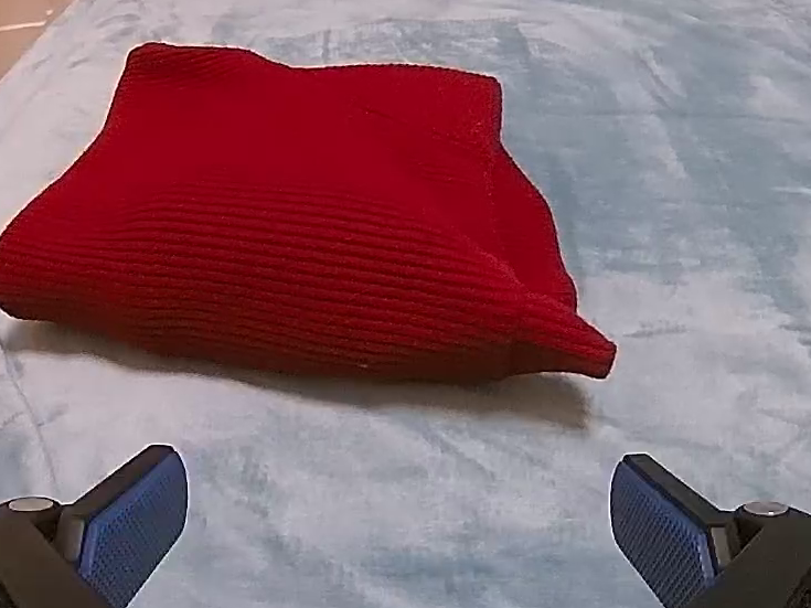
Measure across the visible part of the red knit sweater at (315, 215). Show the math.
Real size ≈ 31.3 cm
Endpoints: (43, 191), (556, 237)
Apparent size = √((556 - 43)² + (237 - 191)²) = 515 px
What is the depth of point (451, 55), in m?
0.732
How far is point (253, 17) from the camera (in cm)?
81.9
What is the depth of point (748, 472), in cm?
38.5
